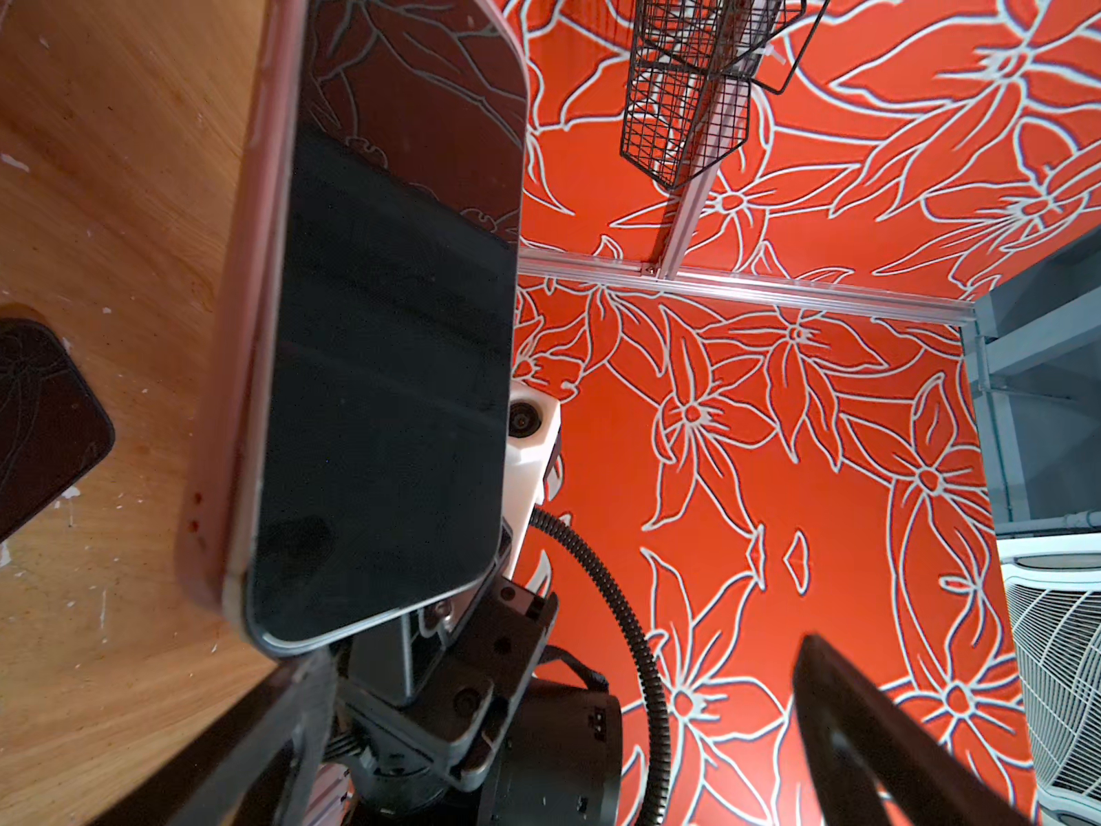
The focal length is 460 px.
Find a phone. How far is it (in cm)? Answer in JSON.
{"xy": [341, 500], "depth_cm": 8.7}
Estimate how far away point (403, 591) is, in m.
0.100
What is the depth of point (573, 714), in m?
0.201
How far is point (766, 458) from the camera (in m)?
0.768
